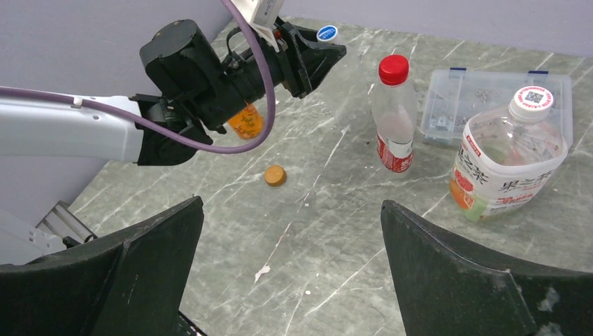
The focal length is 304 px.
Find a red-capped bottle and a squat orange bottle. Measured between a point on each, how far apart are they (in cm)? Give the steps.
Red-capped bottle: pixel (394, 115), depth ~ 37.5 cm
Squat orange bottle: pixel (246, 123), depth ~ 59.9 cm
Offset across the image ~ 22.3 cm
Depth offset = 59.9 - 37.5 = 22.4 cm
Total distance = sqrt(offset across the image**2 + depth offset**2) = sqrt(22.3**2 + 22.4**2) = 31.6 cm
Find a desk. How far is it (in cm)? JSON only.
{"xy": [336, 253], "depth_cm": 47.5}
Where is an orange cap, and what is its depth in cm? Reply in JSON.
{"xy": [275, 175], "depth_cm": 56.4}
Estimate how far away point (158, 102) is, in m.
0.351
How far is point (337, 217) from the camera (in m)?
0.503
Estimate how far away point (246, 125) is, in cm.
60.5
